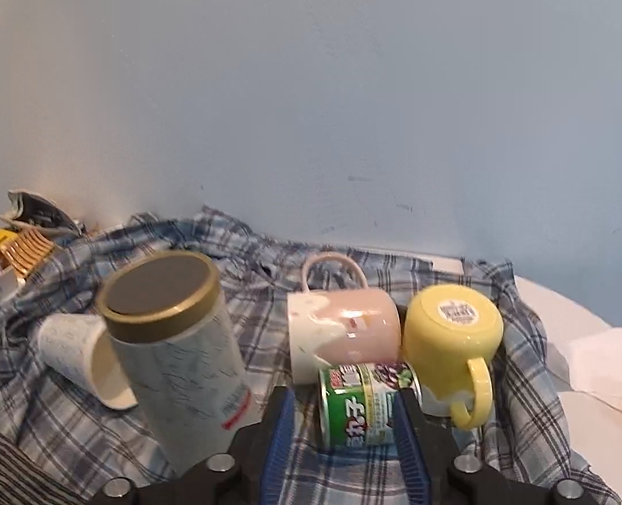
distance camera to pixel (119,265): 490mm
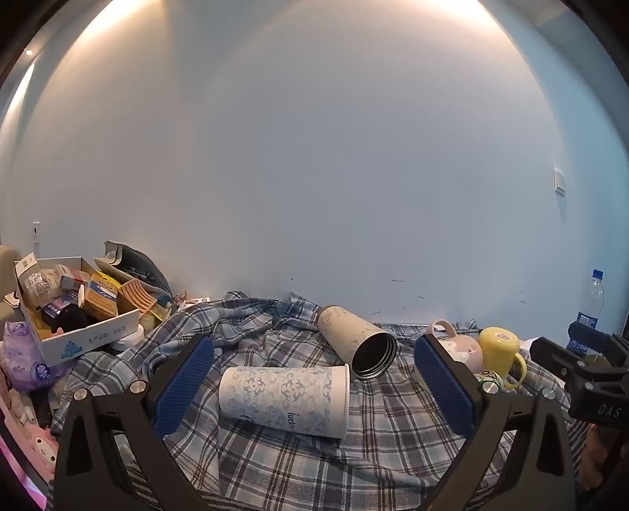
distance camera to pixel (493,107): 485mm
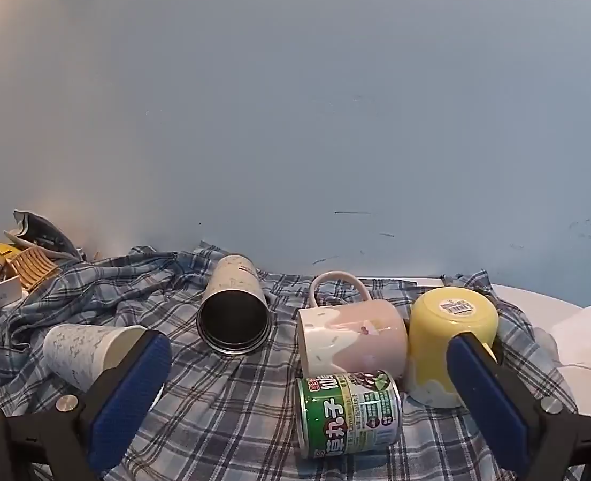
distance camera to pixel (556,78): 392mm
